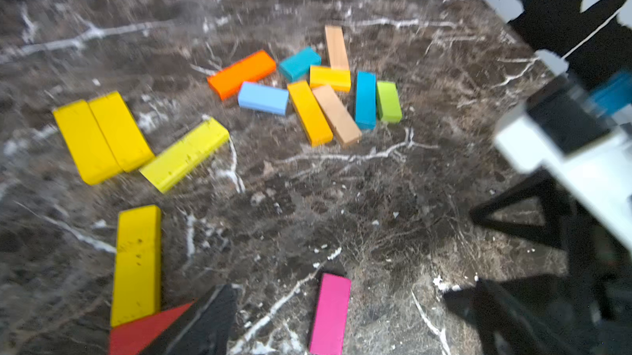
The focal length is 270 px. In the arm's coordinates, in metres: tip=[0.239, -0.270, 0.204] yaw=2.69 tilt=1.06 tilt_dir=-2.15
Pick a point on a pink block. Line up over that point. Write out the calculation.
Pink block: pixel (329, 315)
Where the gripper would land: (305, 314)
Error right in the image ≈ 0.021 m
Error up in the image ≈ -0.001 m
Image right, in the arm's axes = (cos(yaw), sin(yaw)) = (cos(2.69), sin(2.69)) = (-0.900, 0.436)
Image up, in the arm's axes = (-sin(yaw), cos(yaw)) = (-0.436, -0.900)
Move = error right × image right + error up × image up = 0.021 × (-0.900, 0.436) + (-0.001) × (-0.436, -0.900) = (-0.018, 0.010) m
Target = tip + move = (0.239, -0.270) + (-0.018, 0.010) = (0.221, -0.260) m
Distance to move = √((-0.018)² + 0.010²) = 0.021 m
Lined up before moving (within 0.02 m)? 0.021 ≥ 0.02, so no
